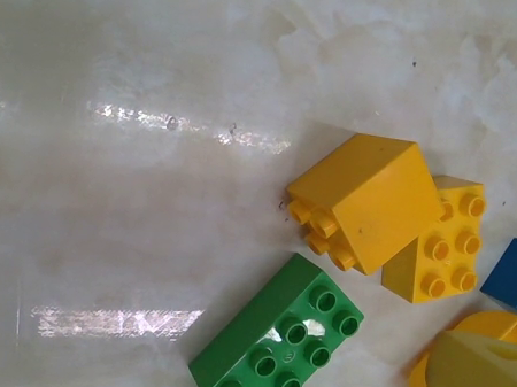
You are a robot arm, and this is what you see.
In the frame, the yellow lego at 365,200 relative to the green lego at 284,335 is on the right.
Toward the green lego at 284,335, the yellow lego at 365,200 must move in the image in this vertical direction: down.
